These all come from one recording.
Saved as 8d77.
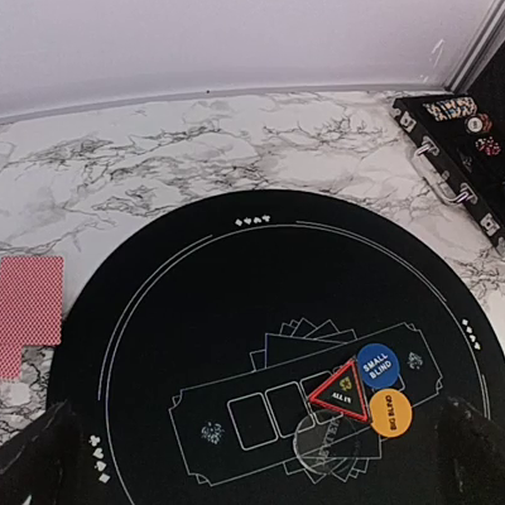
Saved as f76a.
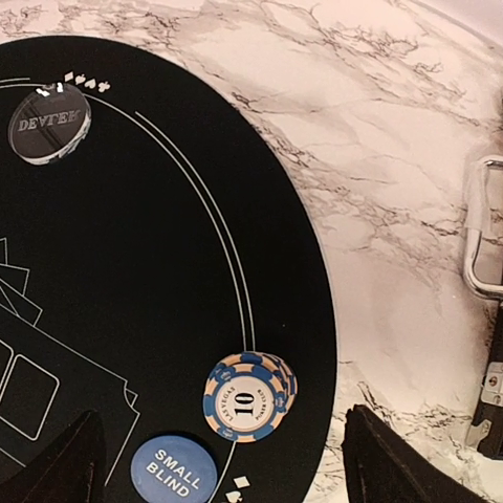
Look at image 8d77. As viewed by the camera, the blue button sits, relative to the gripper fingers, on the right.
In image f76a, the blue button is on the left.
